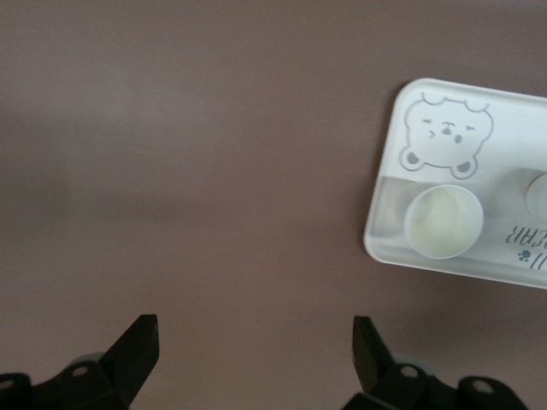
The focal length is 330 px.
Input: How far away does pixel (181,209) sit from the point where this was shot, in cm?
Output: It's about 42.0 centimetres away.
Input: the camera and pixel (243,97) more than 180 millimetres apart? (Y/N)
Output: Y
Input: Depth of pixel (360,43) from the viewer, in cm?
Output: Approximately 36.8 centimetres.
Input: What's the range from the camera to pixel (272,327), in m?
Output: Looks like 0.453 metres.
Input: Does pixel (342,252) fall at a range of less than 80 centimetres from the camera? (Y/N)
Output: Y
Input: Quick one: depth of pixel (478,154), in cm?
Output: Approximately 38.7 centimetres.
